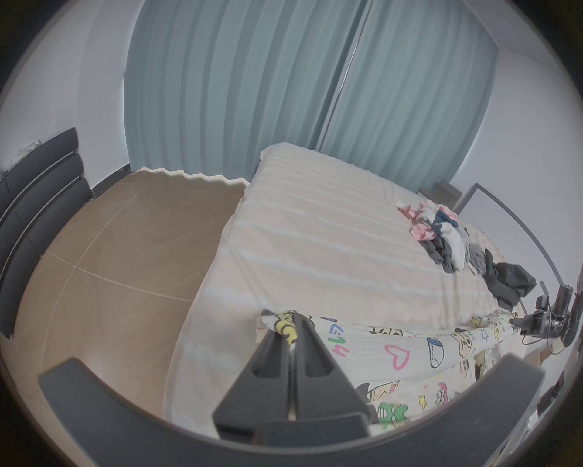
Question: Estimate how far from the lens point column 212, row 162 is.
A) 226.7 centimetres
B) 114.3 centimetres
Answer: B

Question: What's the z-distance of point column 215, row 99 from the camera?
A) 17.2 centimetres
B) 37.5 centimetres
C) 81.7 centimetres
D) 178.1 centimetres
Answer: C

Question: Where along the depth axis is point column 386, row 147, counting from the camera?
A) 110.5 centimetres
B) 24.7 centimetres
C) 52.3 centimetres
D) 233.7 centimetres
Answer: A

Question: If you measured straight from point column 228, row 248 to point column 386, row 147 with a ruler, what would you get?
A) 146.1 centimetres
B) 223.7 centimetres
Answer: A

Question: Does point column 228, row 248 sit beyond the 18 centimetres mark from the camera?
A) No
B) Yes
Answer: B

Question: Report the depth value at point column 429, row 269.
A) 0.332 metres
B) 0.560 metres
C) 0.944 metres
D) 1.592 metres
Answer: A

